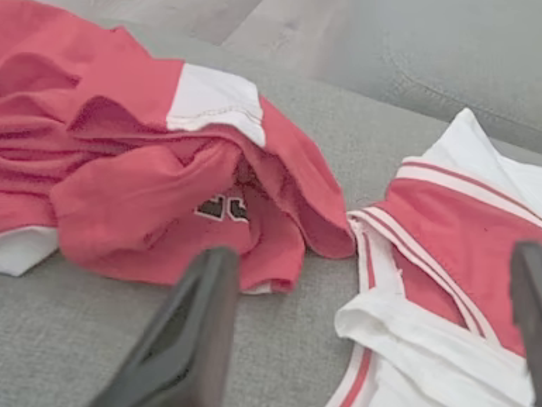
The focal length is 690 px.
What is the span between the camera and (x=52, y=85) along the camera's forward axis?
31.9 cm

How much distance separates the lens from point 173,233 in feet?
0.898

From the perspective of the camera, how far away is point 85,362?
0.241 meters

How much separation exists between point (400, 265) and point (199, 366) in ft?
0.790

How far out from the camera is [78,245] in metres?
0.257

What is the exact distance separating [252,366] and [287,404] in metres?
0.020

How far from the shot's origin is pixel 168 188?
254 mm

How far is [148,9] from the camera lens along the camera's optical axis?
154.9 cm

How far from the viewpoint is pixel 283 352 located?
0.262 metres

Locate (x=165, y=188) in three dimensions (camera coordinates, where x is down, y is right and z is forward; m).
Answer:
(-0.006, -0.037, 0.254)

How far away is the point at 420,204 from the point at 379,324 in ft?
0.361

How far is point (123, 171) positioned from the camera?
0.257m

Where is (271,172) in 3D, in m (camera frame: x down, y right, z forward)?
(-0.013, 0.001, 0.288)

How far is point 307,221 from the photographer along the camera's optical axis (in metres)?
0.301

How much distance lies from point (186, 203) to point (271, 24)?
1.499 metres

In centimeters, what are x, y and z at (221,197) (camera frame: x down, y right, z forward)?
(-0.2, -2.0, 29.1)
